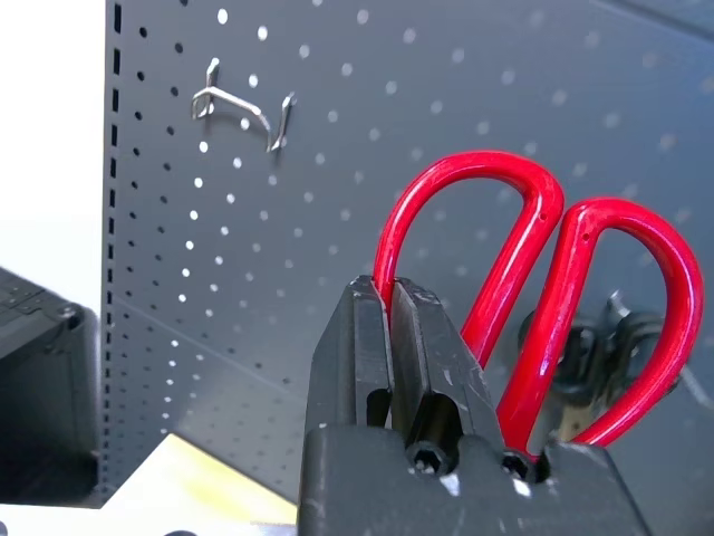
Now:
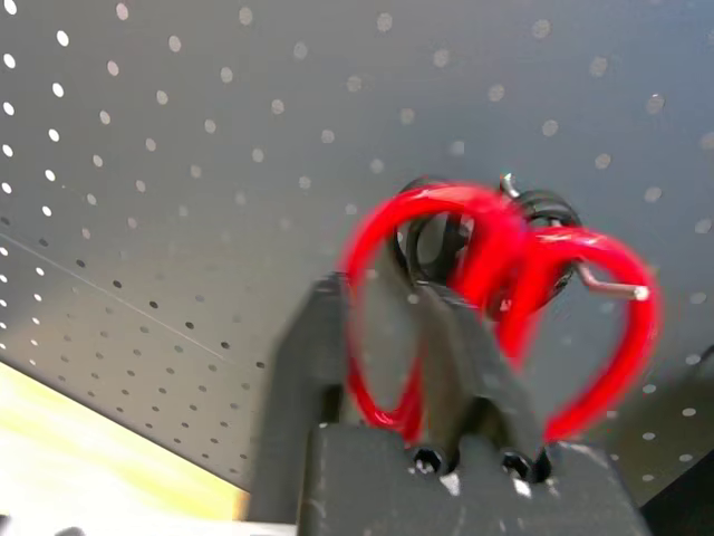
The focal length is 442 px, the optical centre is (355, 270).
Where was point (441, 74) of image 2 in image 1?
hidden
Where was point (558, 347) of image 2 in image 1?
[697, 431]
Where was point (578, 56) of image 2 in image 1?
[692, 205]
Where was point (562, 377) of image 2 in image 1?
[705, 459]
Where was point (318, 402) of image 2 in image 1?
on the gripper
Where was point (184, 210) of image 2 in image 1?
hidden
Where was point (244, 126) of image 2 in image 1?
[413, 260]
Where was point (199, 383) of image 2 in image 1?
hidden
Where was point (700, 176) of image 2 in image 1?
out of view
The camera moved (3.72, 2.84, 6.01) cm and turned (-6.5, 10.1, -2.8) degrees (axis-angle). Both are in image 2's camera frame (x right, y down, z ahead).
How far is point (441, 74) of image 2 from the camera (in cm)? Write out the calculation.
Same point in image 1: hidden, so can't triangulate
Estimated depth ≈ 16.1 cm
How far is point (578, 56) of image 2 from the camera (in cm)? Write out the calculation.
Same point in image 1: (692, 205)
Lens distortion: small
With the camera's turn undone = (692, 205) rotated by (6.5, -10.1, 2.8) degrees = (591, 176)
Parallax in y = 176 − 56 = 120 px
Pixels from centre = 176 − 270 = -94 px
Depth = (focal length × move down − pixels from centre × move ahead) / parallax = (442 × 2.84 − (-94) × 6.01) / 120 = (1255.28 − (-564.94)) / 120 = 1820.22 / 120 = 15.2 cm
